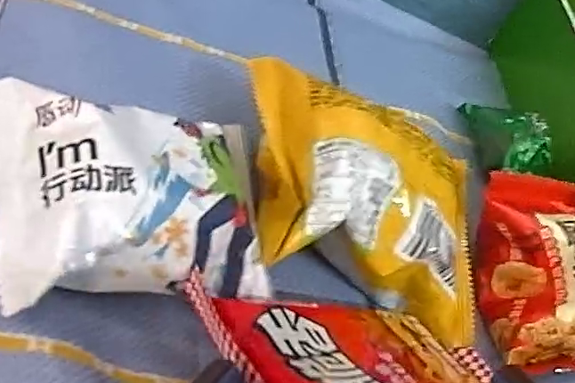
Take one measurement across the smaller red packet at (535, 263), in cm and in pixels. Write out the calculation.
True size ~ 8.4 cm
Endpoints: (523, 173), (550, 370)
Size in the image = sqrt((550 - 523)**2 + (370 - 173)**2) = 199 px
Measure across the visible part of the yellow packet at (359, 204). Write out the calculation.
True size ~ 6.0 cm
Endpoints: (333, 263), (401, 113)
Size in the image = sqrt((401 - 333)**2 + (263 - 113)**2) = 165 px
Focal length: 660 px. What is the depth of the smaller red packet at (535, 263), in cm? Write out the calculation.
Distance from the camera = focal length * true size / size in the image = 660 * 8.4 / 199 = 27.9 cm
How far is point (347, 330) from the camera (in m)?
0.19
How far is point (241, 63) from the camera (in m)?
0.28
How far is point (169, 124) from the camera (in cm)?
20.1
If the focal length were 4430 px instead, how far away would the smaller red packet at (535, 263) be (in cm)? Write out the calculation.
Distance from the camera = focal length * true size / size in the image = 4430 * 8.4 / 199 = 187.0 cm
